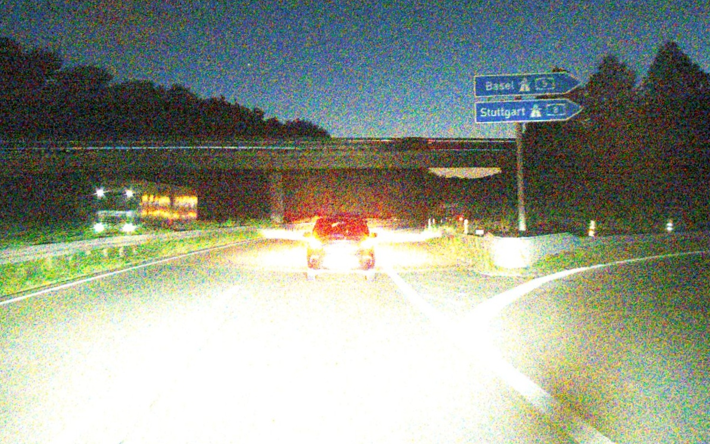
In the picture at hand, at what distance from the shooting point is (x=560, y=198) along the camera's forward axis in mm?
54324

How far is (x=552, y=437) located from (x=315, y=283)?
48.4 feet

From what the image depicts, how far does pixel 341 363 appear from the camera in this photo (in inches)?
387

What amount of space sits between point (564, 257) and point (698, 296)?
957cm

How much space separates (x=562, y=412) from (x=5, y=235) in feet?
47.0

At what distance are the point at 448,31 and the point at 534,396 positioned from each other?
2679 cm

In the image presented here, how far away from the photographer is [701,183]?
5283 cm

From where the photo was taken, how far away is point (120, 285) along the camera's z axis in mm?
19763

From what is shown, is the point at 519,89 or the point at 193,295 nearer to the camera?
the point at 193,295

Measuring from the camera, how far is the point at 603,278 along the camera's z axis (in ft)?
82.8

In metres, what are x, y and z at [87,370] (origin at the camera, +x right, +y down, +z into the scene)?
(-2.55, 1.35, 9.10)

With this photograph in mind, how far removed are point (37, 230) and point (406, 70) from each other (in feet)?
52.9

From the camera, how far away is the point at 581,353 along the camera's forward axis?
11.1 m

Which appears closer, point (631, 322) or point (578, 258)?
point (631, 322)

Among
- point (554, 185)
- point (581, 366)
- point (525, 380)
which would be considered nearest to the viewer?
point (525, 380)

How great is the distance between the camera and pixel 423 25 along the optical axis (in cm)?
3363

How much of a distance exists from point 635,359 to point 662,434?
397cm

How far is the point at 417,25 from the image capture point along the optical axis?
1323 inches

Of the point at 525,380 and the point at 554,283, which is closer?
the point at 525,380

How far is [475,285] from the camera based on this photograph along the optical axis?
21788mm

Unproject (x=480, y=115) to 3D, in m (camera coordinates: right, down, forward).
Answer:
(4.38, -3.55, 33.87)

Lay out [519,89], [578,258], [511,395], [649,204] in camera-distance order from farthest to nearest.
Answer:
[649,204] → [519,89] → [578,258] → [511,395]

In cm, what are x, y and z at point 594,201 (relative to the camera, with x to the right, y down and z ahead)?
(1249, -104, 5075)
